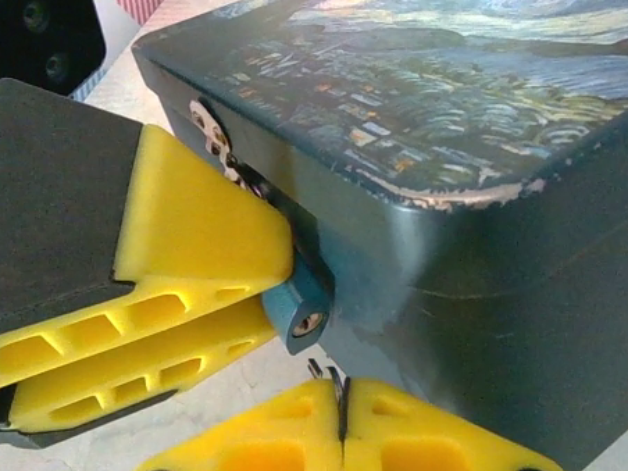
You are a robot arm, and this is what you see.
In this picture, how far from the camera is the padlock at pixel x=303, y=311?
11.7 centimetres or so.
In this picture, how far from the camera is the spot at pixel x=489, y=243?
7.0 centimetres or so.
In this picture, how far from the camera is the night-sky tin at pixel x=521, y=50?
9.7 centimetres or so.
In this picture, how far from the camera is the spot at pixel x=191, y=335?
12.7 centimetres or so.
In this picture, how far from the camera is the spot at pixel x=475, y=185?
6.8 centimetres or so.
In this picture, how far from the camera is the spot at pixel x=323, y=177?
8.8 centimetres or so.
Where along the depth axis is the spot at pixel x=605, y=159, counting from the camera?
I'd estimate 7.0 centimetres.
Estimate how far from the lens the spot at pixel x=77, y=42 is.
The depth is 16.6 centimetres.
